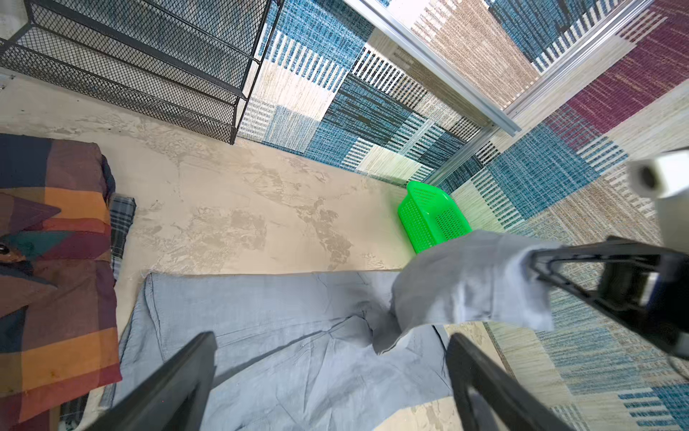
[INFO] required lateral move for the plaid shirt at (x=58, y=328): left
